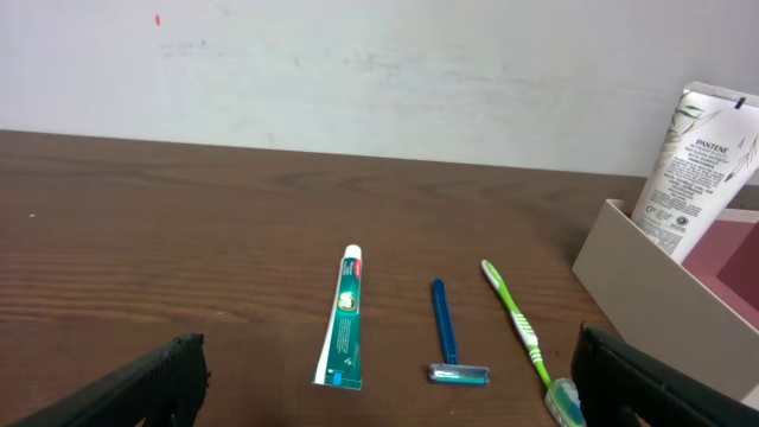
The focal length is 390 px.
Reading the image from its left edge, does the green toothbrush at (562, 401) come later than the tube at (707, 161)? no
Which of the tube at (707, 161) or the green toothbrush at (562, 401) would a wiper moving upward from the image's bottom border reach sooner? the green toothbrush
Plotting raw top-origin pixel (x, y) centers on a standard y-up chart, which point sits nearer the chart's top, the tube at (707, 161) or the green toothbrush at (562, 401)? the green toothbrush
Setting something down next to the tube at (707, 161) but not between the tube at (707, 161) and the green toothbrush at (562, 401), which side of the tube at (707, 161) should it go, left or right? right
